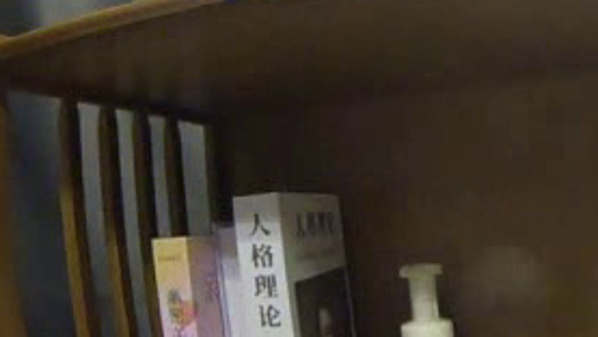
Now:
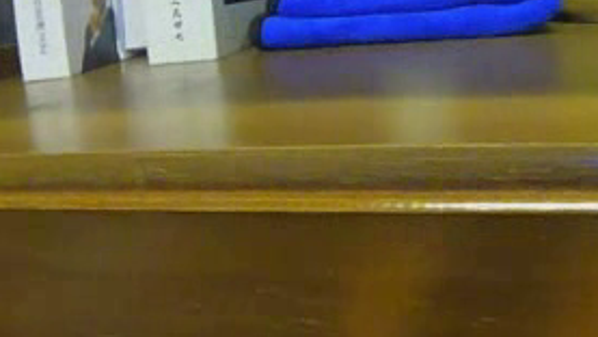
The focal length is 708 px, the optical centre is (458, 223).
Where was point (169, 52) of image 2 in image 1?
out of view
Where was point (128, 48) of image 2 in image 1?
out of view
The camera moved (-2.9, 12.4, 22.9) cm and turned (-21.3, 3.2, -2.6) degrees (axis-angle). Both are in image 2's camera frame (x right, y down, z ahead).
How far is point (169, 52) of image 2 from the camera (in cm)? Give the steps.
Match in image 1: out of view, so can't triangulate
Depth by eye ≈ 27.3 cm
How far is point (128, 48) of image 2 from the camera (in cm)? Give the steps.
Match in image 1: out of view, so can't triangulate
Depth by eye ≈ 30.3 cm
